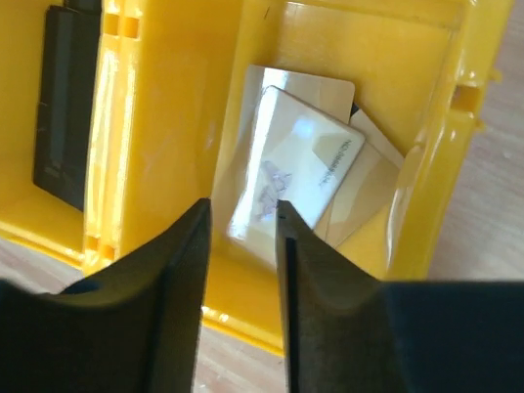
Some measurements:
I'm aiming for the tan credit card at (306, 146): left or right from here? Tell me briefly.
Right, judging by the image.
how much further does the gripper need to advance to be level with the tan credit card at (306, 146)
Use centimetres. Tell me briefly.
Looks like 5.5 cm.
